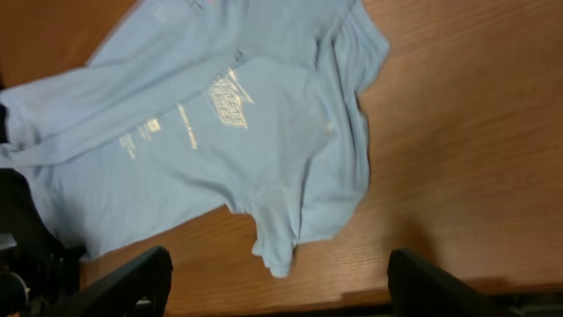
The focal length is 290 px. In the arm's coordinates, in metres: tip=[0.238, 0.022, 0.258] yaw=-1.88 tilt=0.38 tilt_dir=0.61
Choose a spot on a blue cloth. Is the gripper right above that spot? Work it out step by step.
Blue cloth: pixel (206, 119)
Where the gripper would land: (345, 145)
Gap right in the image ≈ -0.190 m
Gap up in the image ≈ 0.024 m
Image right, in the arm's axes = (cos(yaw), sin(yaw)) = (cos(-1.88), sin(-1.88)) = (-0.304, -0.953)
Image up, in the arm's axes = (-sin(yaw), cos(yaw)) = (0.953, -0.304)
Move = gap right · image right + gap up · image up = -0.190 · (-0.304, -0.953) + 0.024 · (0.953, -0.304) = (0.081, 0.174) m
Target = tip + move = (0.238, 0.022) + (0.081, 0.174) = (0.319, 0.196) m
Length of the move = √(0.081² + 0.174²) = 0.192 m
Lined up (within 0.02 m)? 0.192 ≥ 0.02, so no
